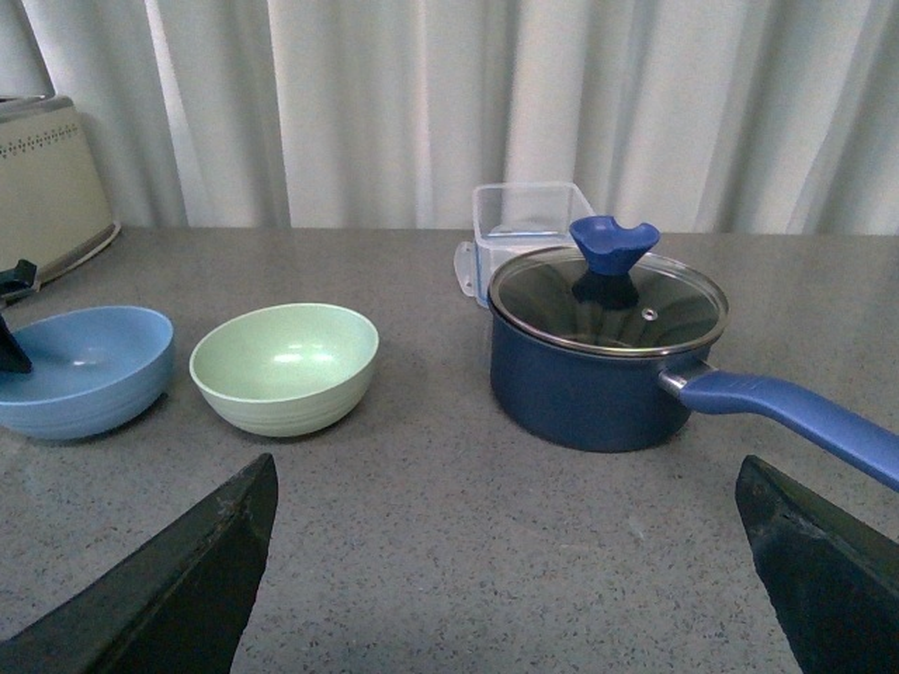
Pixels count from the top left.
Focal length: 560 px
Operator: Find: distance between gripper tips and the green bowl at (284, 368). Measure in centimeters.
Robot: 38.9 cm
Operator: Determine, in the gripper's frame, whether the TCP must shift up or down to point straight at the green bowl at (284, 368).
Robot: down
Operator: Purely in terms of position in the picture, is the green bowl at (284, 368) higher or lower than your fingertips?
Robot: higher
